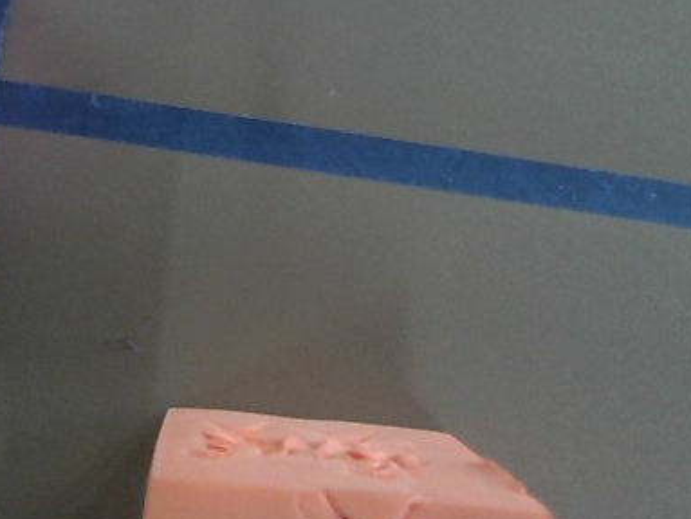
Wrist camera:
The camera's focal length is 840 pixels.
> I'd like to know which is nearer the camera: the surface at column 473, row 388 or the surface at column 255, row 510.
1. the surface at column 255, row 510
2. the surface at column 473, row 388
1
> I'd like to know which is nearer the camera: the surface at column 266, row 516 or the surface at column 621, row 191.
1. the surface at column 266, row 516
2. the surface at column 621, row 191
1
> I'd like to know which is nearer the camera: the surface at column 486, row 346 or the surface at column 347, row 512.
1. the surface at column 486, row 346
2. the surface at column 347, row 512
2
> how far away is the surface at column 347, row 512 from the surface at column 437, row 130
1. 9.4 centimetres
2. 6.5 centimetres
1
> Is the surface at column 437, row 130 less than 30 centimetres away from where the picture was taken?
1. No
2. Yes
2
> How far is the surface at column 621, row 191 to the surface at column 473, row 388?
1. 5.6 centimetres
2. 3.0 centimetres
1
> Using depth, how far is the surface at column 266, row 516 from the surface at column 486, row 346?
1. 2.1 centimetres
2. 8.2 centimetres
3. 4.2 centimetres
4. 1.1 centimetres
2
